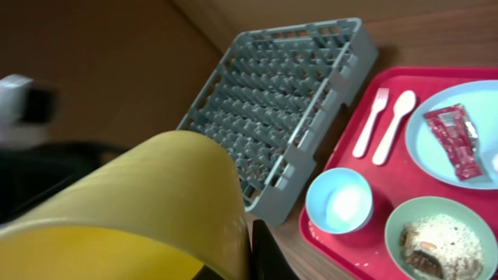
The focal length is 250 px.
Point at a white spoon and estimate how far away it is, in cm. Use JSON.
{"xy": [407, 99], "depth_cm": 48.2}
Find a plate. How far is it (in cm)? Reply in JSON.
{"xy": [476, 93], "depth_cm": 41.1}
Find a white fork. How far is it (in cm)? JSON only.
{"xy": [379, 104], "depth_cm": 52.0}
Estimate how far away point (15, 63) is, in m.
0.693
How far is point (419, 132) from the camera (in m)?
0.446
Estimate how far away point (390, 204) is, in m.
0.425
